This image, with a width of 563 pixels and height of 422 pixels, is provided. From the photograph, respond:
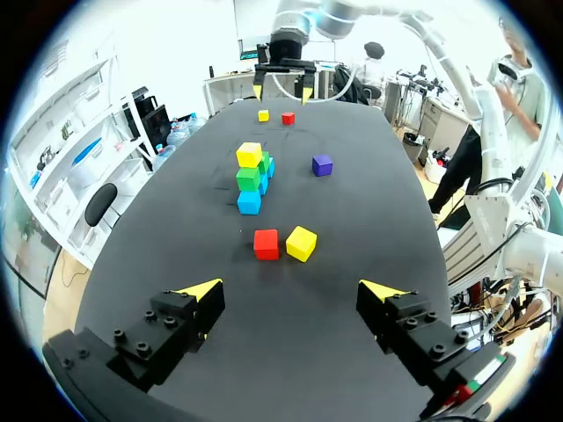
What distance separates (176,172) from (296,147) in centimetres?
31.5

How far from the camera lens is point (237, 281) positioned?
0.233 metres

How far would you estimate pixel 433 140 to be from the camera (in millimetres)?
1384

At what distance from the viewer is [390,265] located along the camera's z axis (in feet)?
0.771

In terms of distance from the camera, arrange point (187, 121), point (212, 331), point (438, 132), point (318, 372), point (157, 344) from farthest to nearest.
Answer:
point (187, 121)
point (438, 132)
point (212, 331)
point (318, 372)
point (157, 344)

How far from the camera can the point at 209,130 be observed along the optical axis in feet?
1.806

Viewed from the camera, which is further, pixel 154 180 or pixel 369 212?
pixel 154 180

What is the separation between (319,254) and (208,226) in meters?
0.188

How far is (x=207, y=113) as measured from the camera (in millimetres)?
2512

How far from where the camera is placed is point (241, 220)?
0.301 metres

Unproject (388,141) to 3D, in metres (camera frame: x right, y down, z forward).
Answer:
(0.291, -0.217, 0.463)

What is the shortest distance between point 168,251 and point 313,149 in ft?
1.264

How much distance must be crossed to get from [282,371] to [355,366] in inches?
3.38

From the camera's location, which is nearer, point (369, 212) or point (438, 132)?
point (369, 212)

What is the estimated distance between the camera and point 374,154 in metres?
0.417

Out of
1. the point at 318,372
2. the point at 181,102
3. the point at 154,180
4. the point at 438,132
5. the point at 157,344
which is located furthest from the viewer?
the point at 181,102

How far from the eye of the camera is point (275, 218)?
0.984 ft

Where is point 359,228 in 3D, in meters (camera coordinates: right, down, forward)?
(0.111, 0.021, 0.281)

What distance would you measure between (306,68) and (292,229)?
347 millimetres

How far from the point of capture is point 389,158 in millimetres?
406

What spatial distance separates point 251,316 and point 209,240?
138 mm

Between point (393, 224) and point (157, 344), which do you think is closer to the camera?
point (157, 344)

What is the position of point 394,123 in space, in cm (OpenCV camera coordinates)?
(156.4, -137.1, 220.6)
